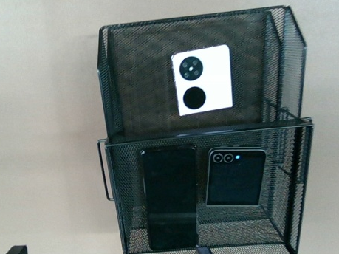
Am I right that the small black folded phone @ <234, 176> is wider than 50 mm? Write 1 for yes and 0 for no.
1
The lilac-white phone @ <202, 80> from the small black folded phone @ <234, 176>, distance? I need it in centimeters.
approx 13.4 cm
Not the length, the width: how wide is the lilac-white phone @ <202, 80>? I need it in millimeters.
Around 75 mm across.
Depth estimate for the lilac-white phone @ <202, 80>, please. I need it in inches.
15.1 in.
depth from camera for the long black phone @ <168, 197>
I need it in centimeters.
Looks like 39.3 cm.
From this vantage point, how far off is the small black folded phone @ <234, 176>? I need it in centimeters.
It's roughly 37.2 cm from the lens.
